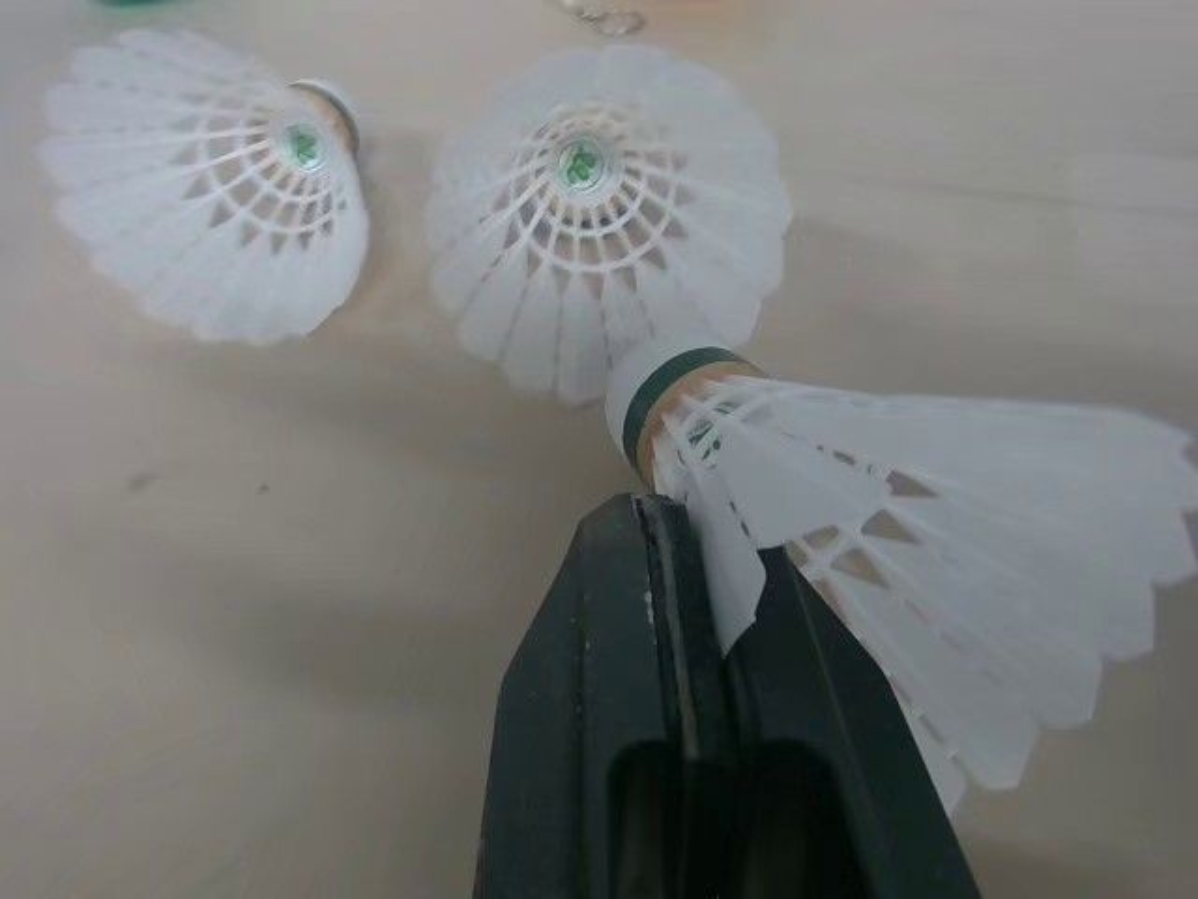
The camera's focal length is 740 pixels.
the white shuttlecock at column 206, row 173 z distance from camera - 15.4 cm
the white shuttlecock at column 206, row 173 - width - 6.7 cm
